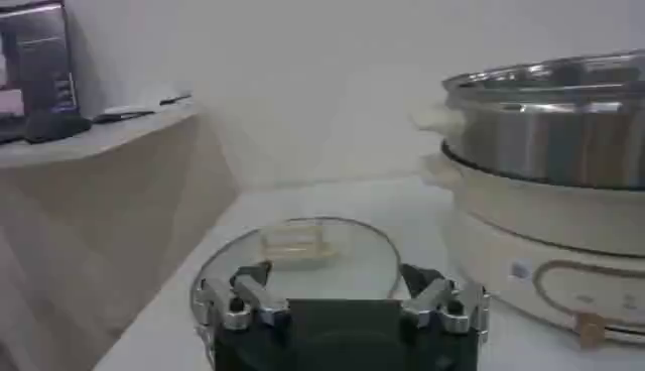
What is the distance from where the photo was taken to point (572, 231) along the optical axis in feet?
0.87

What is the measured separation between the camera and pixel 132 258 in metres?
0.93

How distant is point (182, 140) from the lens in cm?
78.5

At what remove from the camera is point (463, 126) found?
0.32 meters

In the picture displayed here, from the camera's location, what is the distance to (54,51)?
69.8cm

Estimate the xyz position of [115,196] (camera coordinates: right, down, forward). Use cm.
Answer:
(-53.1, 2.6, 85.6)

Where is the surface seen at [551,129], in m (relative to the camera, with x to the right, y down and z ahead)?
(0.175, -0.043, 0.249)

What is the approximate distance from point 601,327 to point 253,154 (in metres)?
0.67

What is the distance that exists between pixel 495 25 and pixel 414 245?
1.496 feet

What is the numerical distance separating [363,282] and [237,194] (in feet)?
1.60

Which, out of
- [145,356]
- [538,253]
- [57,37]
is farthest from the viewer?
[57,37]

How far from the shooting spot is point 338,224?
57.4 cm

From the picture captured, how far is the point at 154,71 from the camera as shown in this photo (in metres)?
0.73

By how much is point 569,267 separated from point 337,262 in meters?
0.28

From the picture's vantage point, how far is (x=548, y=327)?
0.32 m

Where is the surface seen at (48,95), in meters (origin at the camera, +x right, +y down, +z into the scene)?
(-0.582, -0.194, 0.707)

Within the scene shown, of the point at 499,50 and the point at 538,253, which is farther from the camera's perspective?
the point at 499,50

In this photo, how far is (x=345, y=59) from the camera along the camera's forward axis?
680 millimetres

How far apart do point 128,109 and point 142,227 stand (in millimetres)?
336

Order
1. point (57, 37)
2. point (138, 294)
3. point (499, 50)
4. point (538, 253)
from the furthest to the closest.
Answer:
point (138, 294) > point (57, 37) > point (499, 50) > point (538, 253)

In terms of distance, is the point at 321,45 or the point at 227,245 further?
the point at 321,45

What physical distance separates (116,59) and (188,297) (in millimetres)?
582

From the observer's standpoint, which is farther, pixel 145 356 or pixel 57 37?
pixel 57 37
